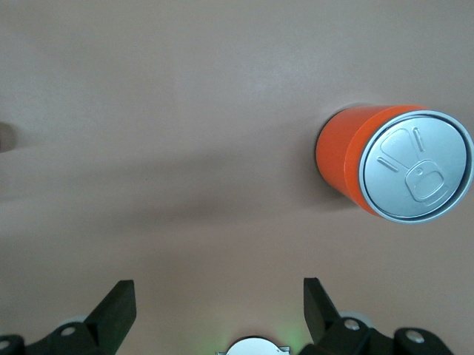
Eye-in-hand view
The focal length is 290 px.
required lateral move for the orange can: right
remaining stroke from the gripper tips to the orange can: 23.6 centimetres
